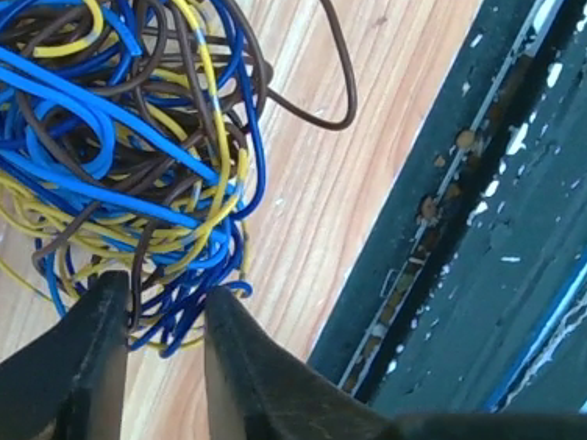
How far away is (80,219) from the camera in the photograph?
0.12m

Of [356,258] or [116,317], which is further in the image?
[356,258]

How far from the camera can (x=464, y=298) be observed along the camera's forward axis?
0.897ft

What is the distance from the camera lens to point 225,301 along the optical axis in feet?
0.42

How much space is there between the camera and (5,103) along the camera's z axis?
0.12 metres

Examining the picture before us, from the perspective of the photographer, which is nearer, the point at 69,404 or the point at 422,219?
the point at 69,404

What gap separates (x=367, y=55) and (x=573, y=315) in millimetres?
161

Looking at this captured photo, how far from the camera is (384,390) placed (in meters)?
0.28

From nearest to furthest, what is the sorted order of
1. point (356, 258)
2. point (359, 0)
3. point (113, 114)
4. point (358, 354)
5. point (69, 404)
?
point (69, 404) < point (113, 114) < point (359, 0) < point (356, 258) < point (358, 354)

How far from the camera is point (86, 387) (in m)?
0.09

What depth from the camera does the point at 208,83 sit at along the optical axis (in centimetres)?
12.5

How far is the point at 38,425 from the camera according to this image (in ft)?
0.21

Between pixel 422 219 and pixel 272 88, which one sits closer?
pixel 272 88

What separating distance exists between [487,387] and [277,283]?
0.13 metres

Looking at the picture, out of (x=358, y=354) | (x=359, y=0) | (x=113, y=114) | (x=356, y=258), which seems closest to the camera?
(x=113, y=114)

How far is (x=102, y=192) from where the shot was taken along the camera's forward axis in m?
0.12

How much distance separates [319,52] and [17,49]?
96 mm

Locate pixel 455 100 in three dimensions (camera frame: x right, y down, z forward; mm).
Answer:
(51, -39, 233)

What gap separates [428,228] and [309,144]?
7.2cm

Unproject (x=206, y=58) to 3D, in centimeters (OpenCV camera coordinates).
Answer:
(-1.6, -2.9, 12.1)

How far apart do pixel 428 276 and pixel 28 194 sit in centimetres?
16.9

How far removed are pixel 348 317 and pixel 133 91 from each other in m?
0.16

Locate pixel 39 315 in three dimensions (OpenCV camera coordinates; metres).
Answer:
(-0.076, 0.029, 0.193)
